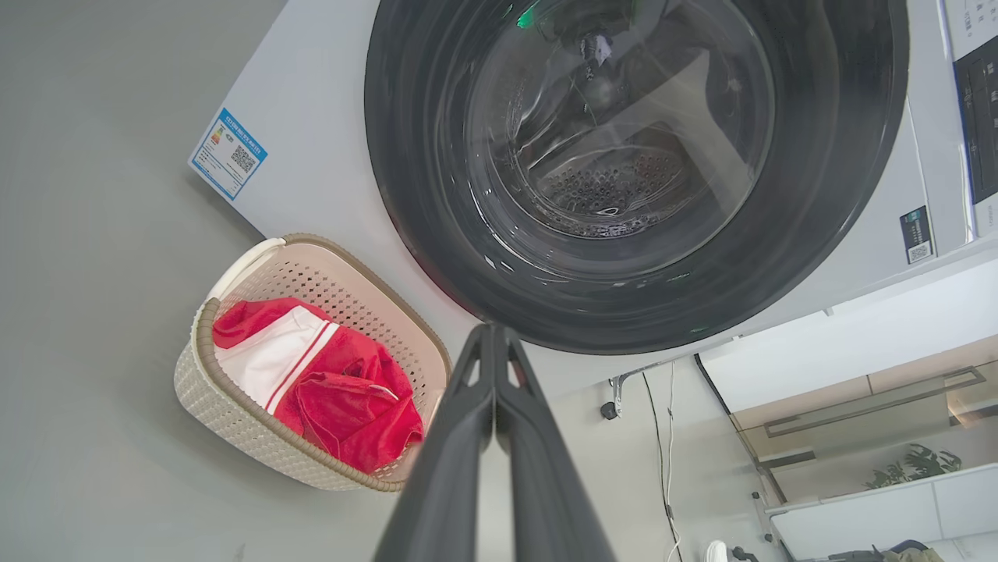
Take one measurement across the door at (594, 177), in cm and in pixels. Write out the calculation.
True size ≈ 44.4 cm
Edges: (376, 177), (880, 177)
Apparent size = 880 - 376 = 504 px
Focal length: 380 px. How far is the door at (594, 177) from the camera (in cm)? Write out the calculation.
Depth = focal length · true size / apparent size = 380 · 44.4 / 504 = 33.5 cm
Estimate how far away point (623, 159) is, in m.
0.41
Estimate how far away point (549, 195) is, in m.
0.44
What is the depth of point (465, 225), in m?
0.41
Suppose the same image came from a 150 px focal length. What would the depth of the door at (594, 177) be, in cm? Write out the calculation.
Depth = focal length · true size / apparent size = 150 · 44.4 / 504 = 13.2 cm
